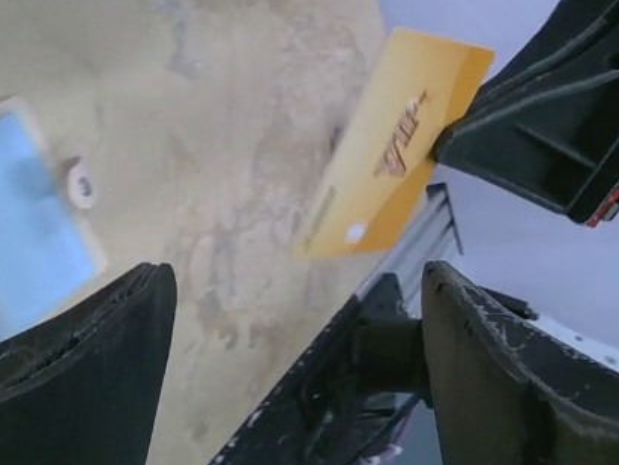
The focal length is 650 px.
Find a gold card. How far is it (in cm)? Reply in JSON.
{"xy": [433, 69], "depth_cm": 20.3}
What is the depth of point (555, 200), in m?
0.258
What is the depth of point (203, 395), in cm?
41.7
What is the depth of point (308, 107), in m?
0.572
